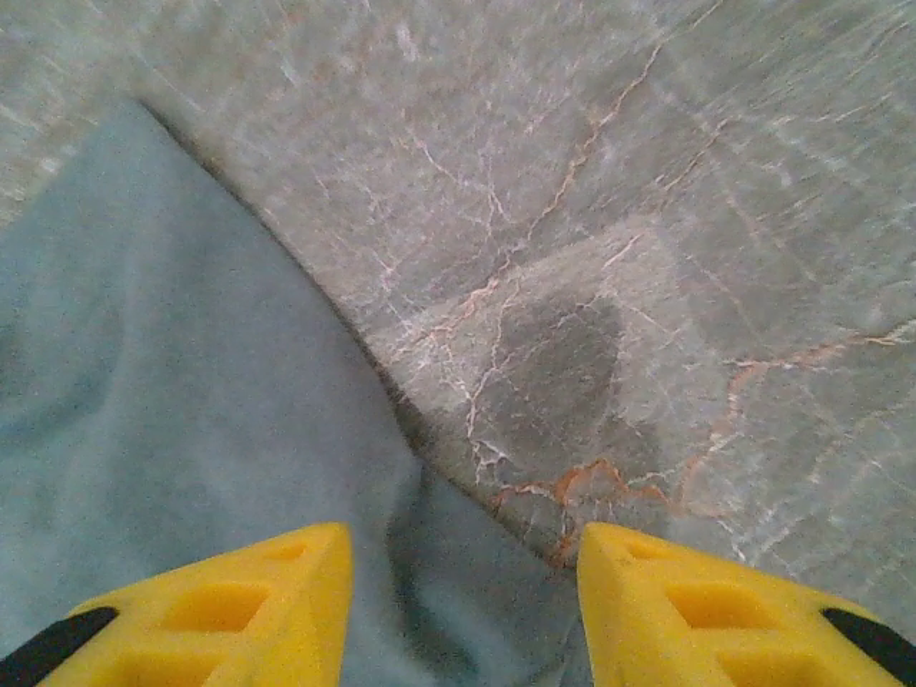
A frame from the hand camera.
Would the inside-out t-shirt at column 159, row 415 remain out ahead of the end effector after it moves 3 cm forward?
Yes

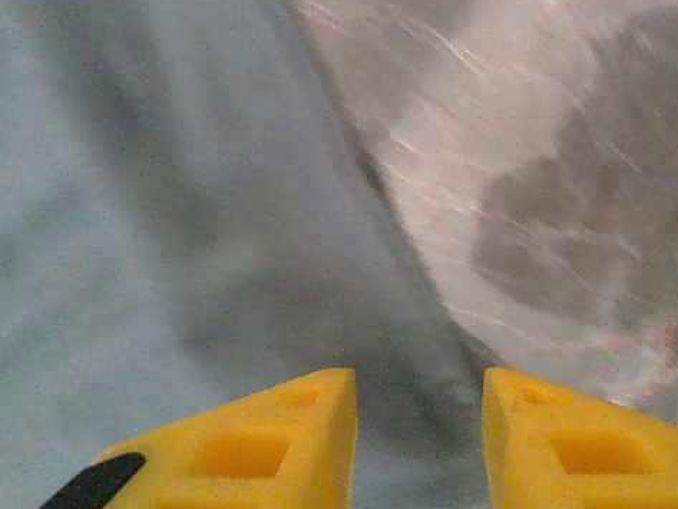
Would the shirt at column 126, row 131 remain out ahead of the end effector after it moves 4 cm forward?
Yes

